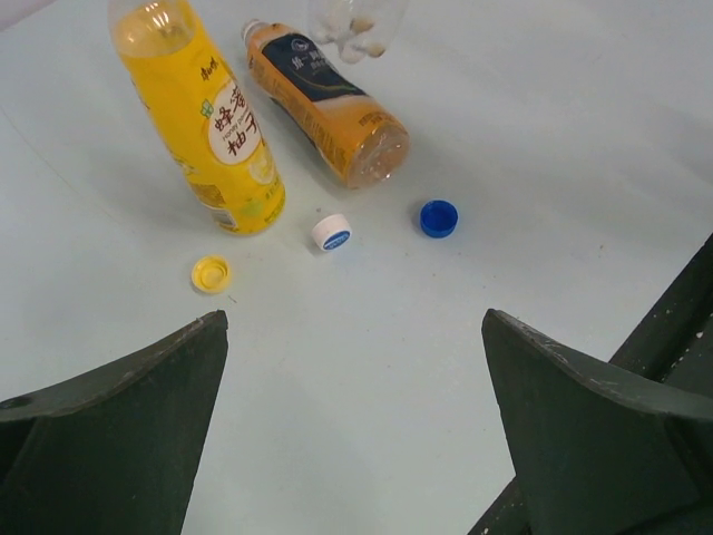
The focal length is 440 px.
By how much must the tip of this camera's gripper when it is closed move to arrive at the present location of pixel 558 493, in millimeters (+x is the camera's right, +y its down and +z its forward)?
(45, 31, -56)

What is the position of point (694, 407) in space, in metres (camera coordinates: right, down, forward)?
(0.054, 0.022, 0.069)

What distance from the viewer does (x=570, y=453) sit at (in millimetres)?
88

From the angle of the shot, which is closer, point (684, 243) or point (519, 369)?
point (519, 369)

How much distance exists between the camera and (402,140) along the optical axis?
35.9 centimetres

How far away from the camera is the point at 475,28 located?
1.499 ft

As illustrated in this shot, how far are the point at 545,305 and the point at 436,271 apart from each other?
0.284 ft

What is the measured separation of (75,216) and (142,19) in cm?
24.7

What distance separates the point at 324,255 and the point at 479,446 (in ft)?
0.60

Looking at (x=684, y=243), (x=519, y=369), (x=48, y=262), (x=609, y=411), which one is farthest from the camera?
(x=48, y=262)

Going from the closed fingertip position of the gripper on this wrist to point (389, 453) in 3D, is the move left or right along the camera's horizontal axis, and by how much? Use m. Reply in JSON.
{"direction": "right", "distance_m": 0.022}

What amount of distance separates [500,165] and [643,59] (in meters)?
0.20

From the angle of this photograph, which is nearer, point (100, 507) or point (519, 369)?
point (100, 507)

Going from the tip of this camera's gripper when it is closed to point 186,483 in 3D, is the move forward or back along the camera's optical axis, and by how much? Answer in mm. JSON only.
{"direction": "back", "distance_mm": 34}

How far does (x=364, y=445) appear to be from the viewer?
298mm

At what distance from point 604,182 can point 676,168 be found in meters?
0.07

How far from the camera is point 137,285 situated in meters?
0.36

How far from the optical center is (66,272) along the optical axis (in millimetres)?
368

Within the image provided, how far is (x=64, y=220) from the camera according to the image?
39.1 centimetres

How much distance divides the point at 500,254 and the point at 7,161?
1.561ft

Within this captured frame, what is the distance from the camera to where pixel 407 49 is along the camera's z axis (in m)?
0.45

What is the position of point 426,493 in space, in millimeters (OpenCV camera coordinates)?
(43, 146, 284)

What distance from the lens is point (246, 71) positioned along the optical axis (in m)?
0.45

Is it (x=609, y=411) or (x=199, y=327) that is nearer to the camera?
(x=609, y=411)

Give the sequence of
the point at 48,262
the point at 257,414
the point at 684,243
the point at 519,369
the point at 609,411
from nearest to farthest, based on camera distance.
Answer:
1. the point at 609,411
2. the point at 519,369
3. the point at 257,414
4. the point at 684,243
5. the point at 48,262

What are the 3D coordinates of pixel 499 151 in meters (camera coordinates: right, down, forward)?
(0.125, -0.108, 0.391)

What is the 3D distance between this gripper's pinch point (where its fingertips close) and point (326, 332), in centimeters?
18.6
